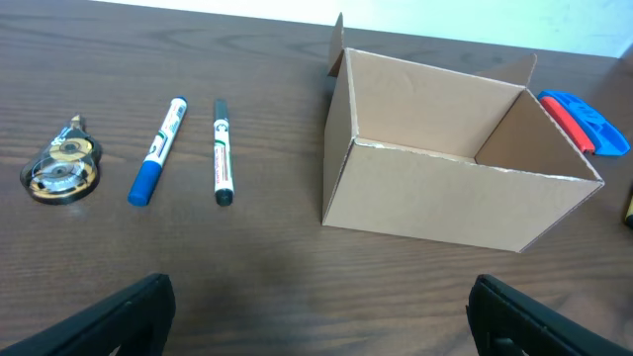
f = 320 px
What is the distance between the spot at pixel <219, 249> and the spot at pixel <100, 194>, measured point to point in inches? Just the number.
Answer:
4.3
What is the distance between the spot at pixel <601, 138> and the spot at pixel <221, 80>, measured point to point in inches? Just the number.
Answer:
20.8
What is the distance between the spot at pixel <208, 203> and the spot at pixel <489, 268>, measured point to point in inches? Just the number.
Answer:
9.9
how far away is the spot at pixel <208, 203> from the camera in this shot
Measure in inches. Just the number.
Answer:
10.7
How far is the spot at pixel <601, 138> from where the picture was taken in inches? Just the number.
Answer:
17.6
